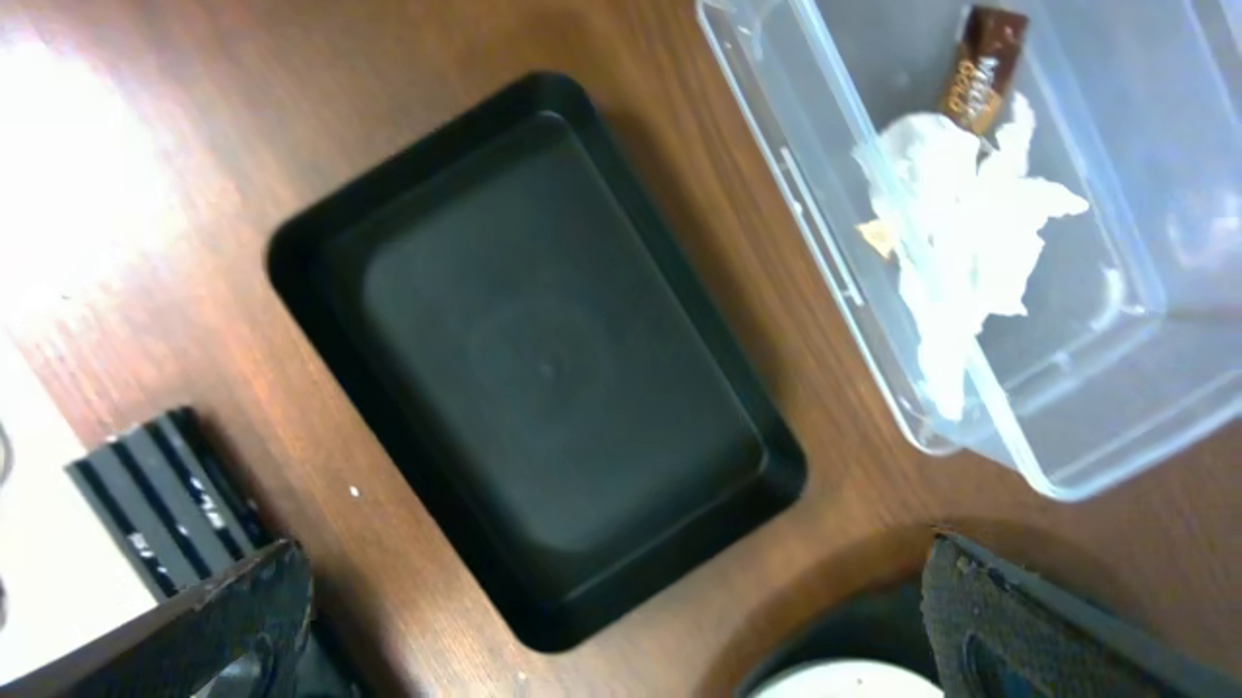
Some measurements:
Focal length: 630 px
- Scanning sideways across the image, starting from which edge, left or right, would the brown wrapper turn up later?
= left
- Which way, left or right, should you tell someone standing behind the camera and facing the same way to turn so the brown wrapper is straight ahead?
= right
